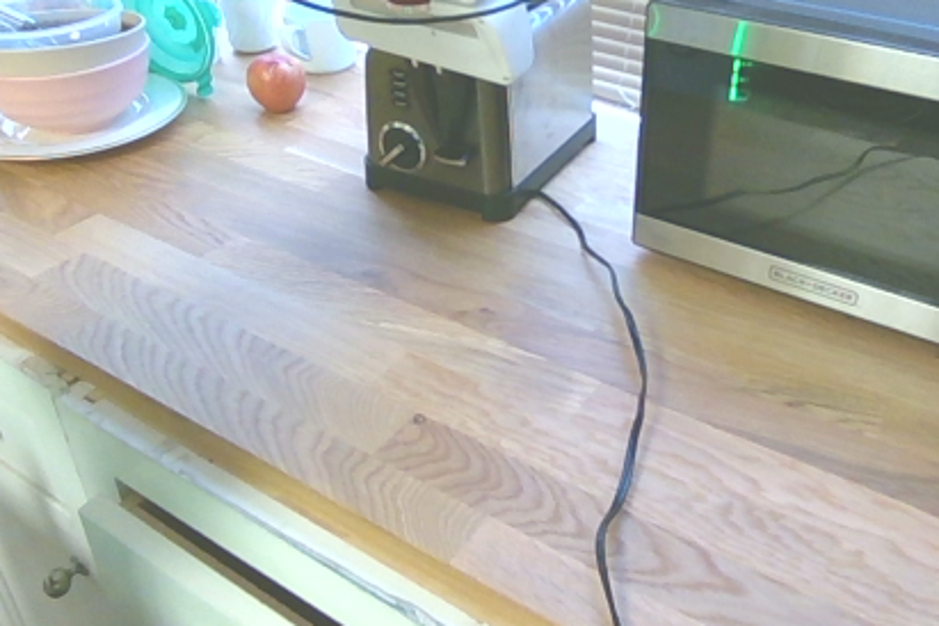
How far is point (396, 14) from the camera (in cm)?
77.5
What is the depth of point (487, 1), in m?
0.706
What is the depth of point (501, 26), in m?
0.707
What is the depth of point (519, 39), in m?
0.726
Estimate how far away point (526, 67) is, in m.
0.742
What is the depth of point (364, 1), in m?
0.788
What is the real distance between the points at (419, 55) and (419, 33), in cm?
2.5
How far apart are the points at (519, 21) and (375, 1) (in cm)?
14.1
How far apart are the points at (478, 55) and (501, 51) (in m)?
0.031
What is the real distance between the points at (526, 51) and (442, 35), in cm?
7.5
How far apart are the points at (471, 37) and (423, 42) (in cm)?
5.7
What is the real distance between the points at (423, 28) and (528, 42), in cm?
9.4
